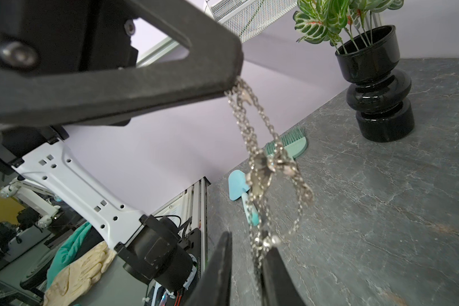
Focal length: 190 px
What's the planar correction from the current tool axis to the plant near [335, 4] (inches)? Right: 5 inches and up: 5 inches
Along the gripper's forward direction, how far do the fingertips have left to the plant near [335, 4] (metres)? Around 0.29 metres
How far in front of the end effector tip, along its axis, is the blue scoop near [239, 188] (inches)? Around 13 inches
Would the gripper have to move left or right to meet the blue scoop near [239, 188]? Left
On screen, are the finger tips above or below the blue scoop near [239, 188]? Below
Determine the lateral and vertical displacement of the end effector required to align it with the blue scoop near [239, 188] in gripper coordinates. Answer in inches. Left: 1 inch; down: 10 inches
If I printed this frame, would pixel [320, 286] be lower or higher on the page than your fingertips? Lower
